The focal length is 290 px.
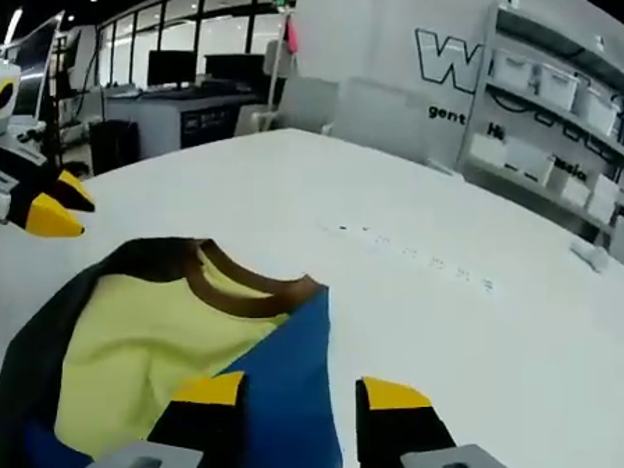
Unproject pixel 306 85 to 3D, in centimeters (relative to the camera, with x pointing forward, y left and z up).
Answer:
(225.2, 3.1, 125.0)

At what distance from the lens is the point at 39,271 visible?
0.237m

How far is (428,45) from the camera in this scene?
6.558 ft

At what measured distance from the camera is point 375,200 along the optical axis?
55.3 centimetres

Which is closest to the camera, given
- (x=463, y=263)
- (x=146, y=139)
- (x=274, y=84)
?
(x=463, y=263)

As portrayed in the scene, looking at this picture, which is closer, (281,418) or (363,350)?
(281,418)

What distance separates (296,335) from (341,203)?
1.092 feet

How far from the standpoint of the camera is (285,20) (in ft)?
6.816

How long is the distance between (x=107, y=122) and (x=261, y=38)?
2171 mm

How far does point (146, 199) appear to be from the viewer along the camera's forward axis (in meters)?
0.424

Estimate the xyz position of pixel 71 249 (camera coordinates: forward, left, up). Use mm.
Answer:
(285, 308, -17)

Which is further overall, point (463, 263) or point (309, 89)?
point (309, 89)

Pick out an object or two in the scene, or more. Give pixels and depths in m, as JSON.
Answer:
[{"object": "white wall bearing dark lettering", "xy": [459, 56], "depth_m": 1.924}]

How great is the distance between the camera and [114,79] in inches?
170.50

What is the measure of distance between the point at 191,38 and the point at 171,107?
280.2 centimetres

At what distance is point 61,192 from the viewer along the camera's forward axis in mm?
181

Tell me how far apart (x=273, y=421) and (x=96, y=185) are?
0.534 metres

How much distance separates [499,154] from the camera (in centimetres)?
162.8
